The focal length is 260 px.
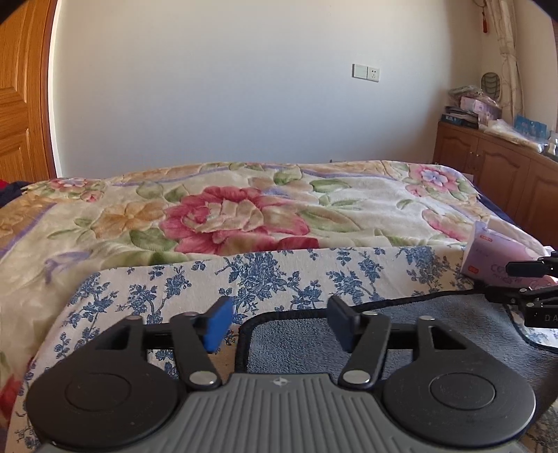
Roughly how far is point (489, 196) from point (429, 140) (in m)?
0.591

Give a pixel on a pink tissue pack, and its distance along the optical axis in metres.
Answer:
[495, 251], 0.248 metres

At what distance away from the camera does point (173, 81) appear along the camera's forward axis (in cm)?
109.4

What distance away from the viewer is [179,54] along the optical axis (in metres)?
1.018

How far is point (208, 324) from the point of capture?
0.098 metres

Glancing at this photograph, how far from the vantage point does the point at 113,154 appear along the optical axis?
48.32 inches

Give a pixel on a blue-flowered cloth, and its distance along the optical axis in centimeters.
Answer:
(279,275), 28.7 centimeters

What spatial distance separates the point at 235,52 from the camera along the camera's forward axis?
107.0cm

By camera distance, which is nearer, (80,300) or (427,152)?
(80,300)

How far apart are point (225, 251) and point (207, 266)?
7.5 centimetres

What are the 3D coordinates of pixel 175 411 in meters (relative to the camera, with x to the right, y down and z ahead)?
(-0.024, 0.039, 0.046)

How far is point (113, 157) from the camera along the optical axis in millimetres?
1234

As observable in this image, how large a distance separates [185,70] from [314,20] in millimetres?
749

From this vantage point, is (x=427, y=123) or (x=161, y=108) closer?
(x=161, y=108)

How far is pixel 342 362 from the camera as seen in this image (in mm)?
179

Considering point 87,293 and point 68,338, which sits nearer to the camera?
point 68,338

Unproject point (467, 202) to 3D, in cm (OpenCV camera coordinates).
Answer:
(52.8, -11.0, 59.7)

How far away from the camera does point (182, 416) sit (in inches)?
1.75

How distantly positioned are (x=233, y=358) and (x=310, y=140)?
1.373 meters
